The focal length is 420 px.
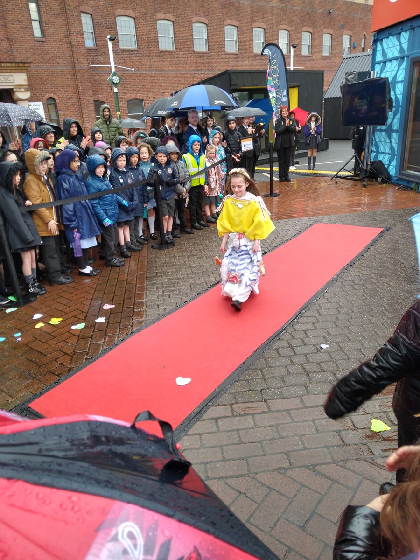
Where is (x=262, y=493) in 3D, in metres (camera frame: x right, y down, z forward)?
(0.34, 1.38, 2.71)

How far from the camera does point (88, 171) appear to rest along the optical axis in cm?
701

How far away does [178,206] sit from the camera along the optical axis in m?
9.02

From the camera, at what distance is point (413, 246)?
23.6ft

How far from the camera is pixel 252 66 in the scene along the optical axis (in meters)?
29.4

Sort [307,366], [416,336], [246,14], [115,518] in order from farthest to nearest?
[246,14], [307,366], [416,336], [115,518]

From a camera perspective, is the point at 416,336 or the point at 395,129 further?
the point at 395,129

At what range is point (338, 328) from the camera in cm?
475

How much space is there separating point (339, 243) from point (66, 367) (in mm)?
5274

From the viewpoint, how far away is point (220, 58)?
90.6 feet

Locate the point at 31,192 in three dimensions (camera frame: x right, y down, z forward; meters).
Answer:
(-2.56, -1.25, 6.02)

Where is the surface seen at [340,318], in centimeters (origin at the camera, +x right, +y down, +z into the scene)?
(154, 46, 495)

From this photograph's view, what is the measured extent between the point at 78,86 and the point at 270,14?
15.8m

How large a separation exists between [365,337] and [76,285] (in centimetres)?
421

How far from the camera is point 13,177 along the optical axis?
5.54m

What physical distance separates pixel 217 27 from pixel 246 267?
88.2ft

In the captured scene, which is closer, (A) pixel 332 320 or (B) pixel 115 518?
(B) pixel 115 518

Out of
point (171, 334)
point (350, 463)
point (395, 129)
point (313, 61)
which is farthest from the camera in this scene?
point (313, 61)

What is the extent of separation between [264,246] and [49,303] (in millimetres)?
3929

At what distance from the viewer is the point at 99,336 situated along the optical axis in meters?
4.93

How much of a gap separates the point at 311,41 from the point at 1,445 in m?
37.8

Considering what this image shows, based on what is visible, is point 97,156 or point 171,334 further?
point 97,156

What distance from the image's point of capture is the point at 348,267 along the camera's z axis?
256 inches
